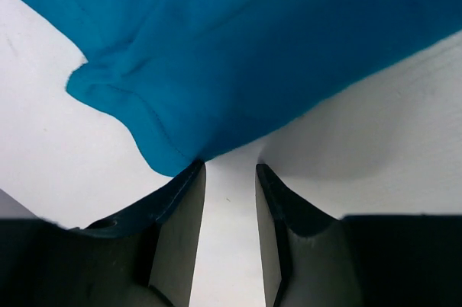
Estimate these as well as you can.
The teal cloth seen at (x=252, y=46) sideways from the fingers: how far, in centimeters? Use a full sentence.
=> Lining my fingers up with the teal cloth seen at (x=252, y=46) takes a sideways move of 0.9 centimeters to the right.
how far away is the teal cloth seen at (x=252, y=46) from the camera in this shot
I need it in centimeters. Use a full sentence.
=> The camera sees the teal cloth seen at (x=252, y=46) at a depth of 10.7 centimeters.
